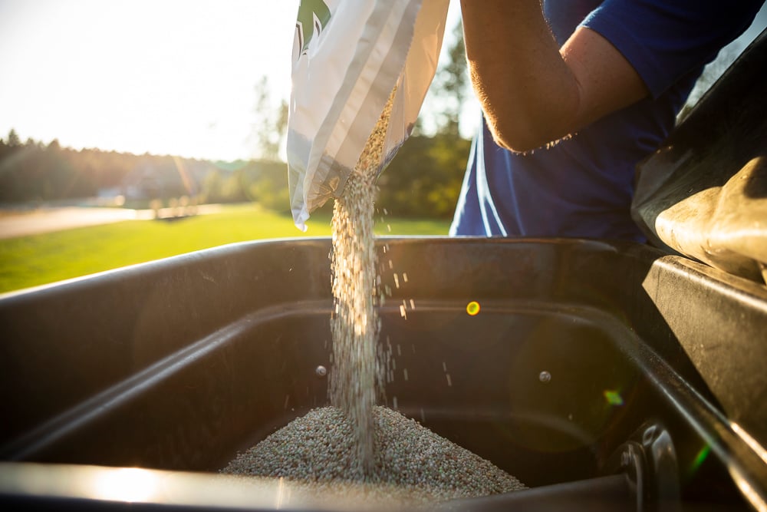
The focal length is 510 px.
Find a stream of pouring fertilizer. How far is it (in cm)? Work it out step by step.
Location: (357, 296)
Edges: (367, 474), (391, 94)
Apparent size = √((391 - 367)² + (474 - 94)²) = 381 px
Real size ≈ 42.4 cm
Depth = focal length × real size / apparent size = 510 × 42.4 / 381 = 56.8 cm
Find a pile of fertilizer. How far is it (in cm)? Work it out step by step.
Location: (394, 459)
Edges: (240, 454), (523, 487)
Apparent size = √((523 - 240)² + (487 - 454)²) = 285 px
Real size ≈ 31.4 cm
Depth = focal length × real size / apparent size = 510 × 31.4 / 285 = 56.2 cm
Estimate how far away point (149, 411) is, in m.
0.459
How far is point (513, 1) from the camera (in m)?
0.496
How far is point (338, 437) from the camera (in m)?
0.583
